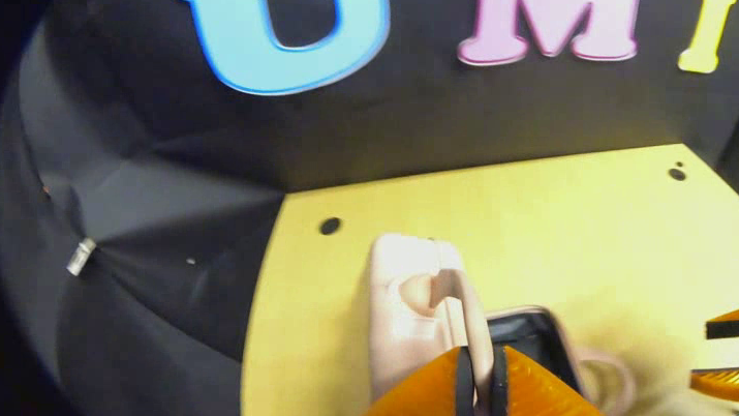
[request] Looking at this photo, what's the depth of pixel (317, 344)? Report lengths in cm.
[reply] ~39.5cm.
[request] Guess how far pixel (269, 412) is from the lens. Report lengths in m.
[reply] ~0.330m.
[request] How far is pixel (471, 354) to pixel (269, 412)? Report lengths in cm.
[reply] ~35.5cm.
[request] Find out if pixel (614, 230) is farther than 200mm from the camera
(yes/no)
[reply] Yes.
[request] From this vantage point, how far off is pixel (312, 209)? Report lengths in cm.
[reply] ~60.8cm.
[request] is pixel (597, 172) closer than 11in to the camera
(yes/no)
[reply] No.
